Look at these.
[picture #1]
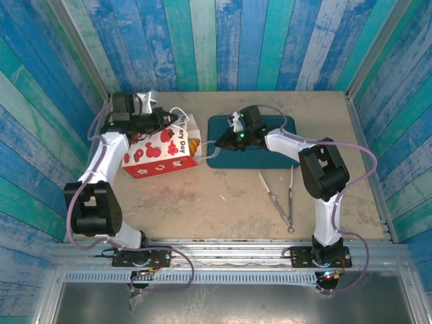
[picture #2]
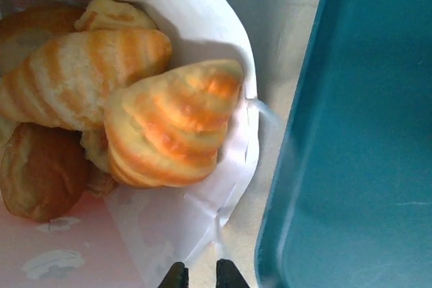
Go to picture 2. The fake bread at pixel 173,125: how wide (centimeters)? 6.4
